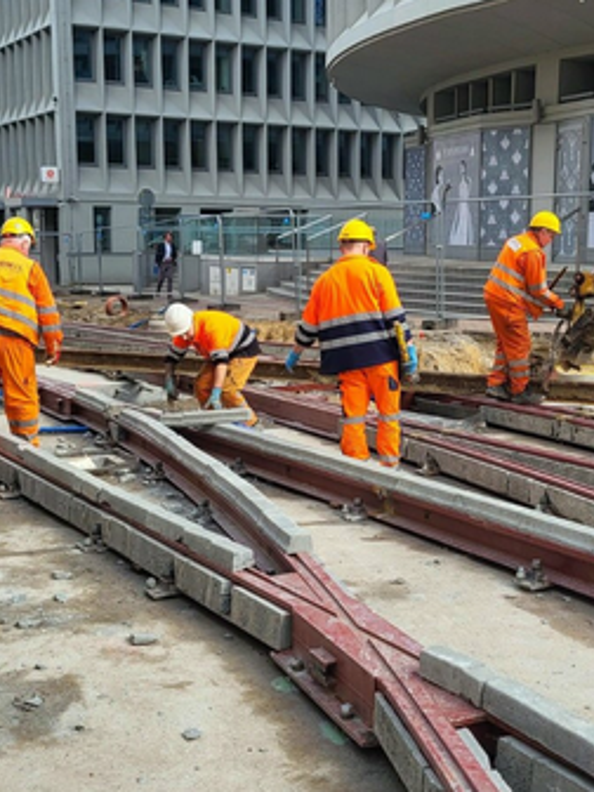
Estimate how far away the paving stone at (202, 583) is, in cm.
505.5
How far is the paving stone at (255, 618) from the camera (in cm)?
459.8
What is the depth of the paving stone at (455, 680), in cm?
364.8
